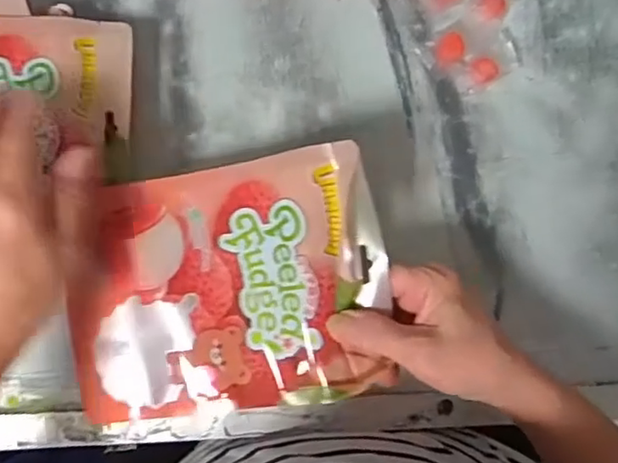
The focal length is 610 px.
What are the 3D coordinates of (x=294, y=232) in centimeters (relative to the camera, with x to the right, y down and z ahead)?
(-0.9, 0.1, 37.7)

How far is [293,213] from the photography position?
0.38 meters

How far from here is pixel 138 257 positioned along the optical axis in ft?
1.30

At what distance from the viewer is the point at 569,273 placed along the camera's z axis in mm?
456

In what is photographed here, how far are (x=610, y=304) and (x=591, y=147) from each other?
0.12m

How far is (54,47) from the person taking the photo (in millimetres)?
415

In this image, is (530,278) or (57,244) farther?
(530,278)

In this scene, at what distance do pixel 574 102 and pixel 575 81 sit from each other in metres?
0.02

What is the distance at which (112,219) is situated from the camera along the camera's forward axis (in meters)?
0.40

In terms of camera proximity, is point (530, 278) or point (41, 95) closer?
point (41, 95)

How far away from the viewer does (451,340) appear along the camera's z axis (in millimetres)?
352

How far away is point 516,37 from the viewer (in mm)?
471

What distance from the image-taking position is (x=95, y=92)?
41.8cm

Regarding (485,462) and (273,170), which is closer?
(273,170)

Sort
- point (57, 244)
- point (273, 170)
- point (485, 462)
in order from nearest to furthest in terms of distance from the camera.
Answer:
1. point (57, 244)
2. point (273, 170)
3. point (485, 462)

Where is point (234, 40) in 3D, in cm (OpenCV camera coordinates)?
(-5.7, -14.7, 46.8)

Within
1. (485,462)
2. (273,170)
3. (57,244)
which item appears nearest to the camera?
(57,244)

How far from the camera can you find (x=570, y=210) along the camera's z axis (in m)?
0.46

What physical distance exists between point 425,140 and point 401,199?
49mm

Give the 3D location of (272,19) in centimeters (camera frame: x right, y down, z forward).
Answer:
(-2.9, -16.4, 47.0)

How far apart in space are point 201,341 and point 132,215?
95mm

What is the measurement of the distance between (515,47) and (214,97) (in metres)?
0.23

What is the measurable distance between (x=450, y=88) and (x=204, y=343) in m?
0.26
